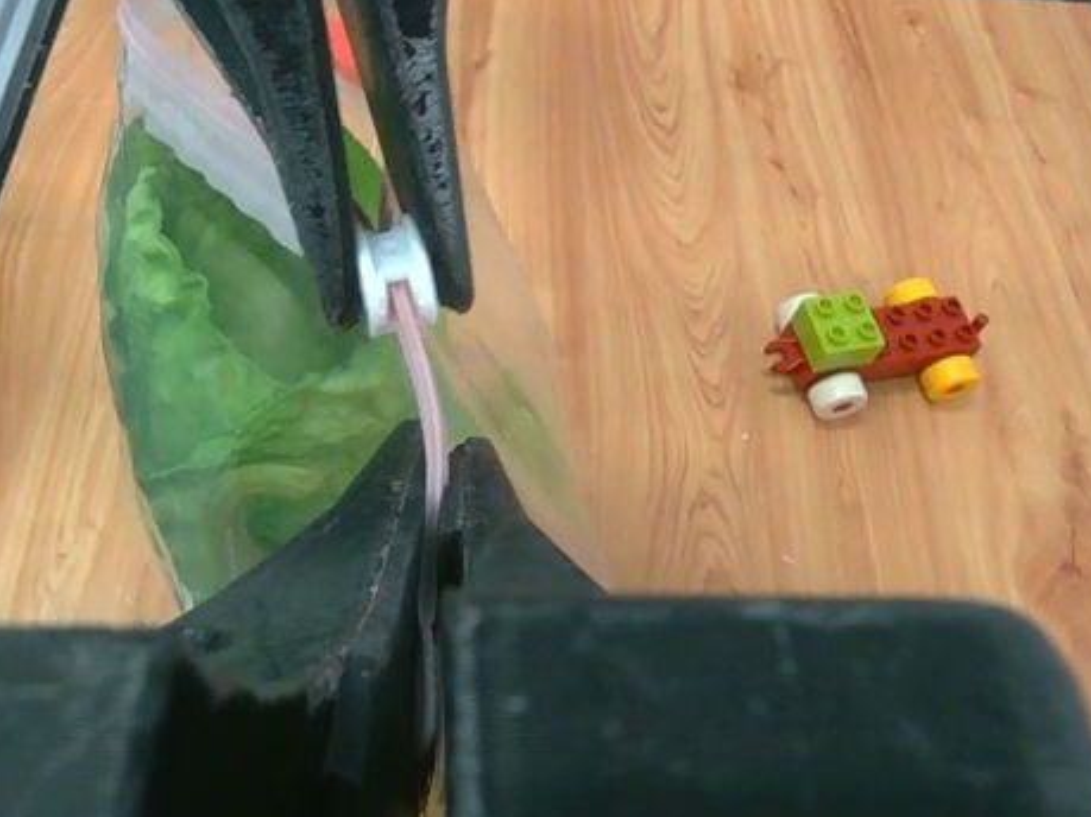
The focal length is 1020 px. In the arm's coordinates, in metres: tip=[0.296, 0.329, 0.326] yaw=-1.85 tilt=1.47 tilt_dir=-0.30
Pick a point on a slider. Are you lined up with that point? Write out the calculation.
Slider: at (398, 274)
Going straight down, the gripper lands at: (370, 805)
Offset right in the image: about -0.009 m, ignoring height (the point only appears right of the landing spot because of the viewpoint)
Offset up in the image: about 0.012 m
Image right, in the arm's axes = (cos(yaw), sin(yaw)) = (cos(-1.85), sin(-1.85)) = (-0.276, -0.961)
Image up, in the arm's axes = (-sin(yaw), cos(yaw)) = (0.961, -0.276)
Move = offset right * image right + offset up * image up = -0.009 * (-0.276, -0.961) + 0.012 * (0.961, -0.276) = (0.014, 0.005) m
Target = tip + move = (0.296, 0.329) + (0.014, 0.005) = (0.310, 0.334) m
Length of the move = sqrt(0.014^2 + 0.005^2) = 0.015 m
Lined up (within 0.02 m)? 0.015 < 0.02, so yes
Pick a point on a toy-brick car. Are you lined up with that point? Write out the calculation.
Toy-brick car: at (878, 343)
Going straight down, the gripper lands at: (370, 805)
Offset right in the image: about 0.230 m
Offset up in the image: about 0.201 m
Image right, in the arm's axes = (cos(yaw), sin(yaw)) = (cos(-1.85), sin(-1.85)) = (-0.276, -0.961)
Image up, in the arm's axes = (-sin(yaw), cos(yaw)) = (0.961, -0.276)
Move = offset right * image right + offset up * image up = 0.230 * (-0.276, -0.961) + 0.201 * (0.961, -0.276) = (0.130, -0.277) m
Target = tip + move = (0.296, 0.329) + (0.130, -0.277) = (0.426, 0.052) m
Length of the move = sqrt(0.130^2 + (-0.277)^2) = 0.306 m
Lined up (within 0.02 m)? 0.306 >= 0.02, so no
